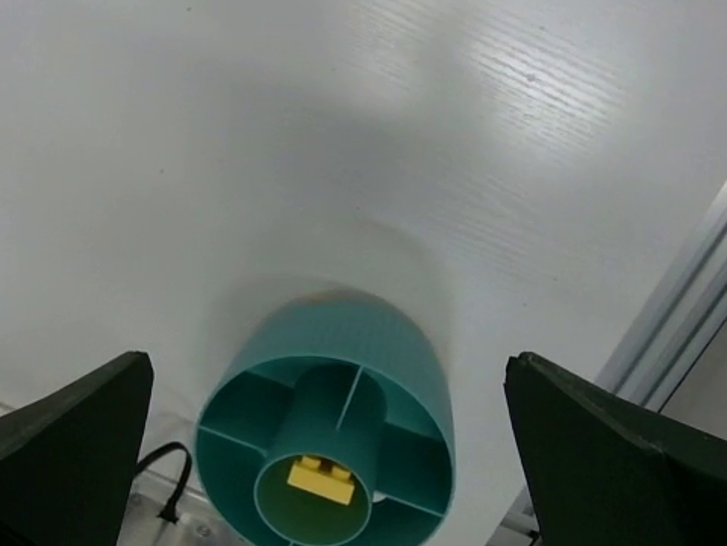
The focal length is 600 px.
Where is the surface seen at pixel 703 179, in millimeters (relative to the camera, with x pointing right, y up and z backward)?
(193, 53, -344)

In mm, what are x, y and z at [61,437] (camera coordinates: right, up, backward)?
(-51, -28, -97)

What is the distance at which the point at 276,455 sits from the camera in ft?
0.997

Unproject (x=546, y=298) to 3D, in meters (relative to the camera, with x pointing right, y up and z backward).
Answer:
(0.114, -0.016, -0.379)

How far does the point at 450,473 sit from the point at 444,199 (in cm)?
16.0

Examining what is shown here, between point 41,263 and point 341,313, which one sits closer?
point 341,313

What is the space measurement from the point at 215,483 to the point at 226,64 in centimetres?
25.1

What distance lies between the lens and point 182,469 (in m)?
0.463

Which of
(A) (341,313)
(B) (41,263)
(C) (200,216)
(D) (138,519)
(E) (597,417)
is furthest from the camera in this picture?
(D) (138,519)

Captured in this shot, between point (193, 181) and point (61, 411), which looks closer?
point (61, 411)

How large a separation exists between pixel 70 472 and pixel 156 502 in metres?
0.402

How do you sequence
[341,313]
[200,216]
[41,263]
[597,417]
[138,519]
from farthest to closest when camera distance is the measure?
[138,519], [41,263], [200,216], [341,313], [597,417]

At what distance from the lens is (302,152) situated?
0.365 meters

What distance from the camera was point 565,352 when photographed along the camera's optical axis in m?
0.391

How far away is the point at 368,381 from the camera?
0.377 metres

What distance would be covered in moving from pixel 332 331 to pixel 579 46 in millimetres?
205

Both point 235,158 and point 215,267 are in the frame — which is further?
point 215,267

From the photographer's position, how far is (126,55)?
357mm

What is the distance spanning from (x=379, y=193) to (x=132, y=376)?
255 millimetres

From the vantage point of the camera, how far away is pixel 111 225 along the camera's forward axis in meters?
0.396

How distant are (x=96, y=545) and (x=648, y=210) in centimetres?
33.8

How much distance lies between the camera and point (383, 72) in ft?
1.129

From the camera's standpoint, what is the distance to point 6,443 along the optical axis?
8.6cm
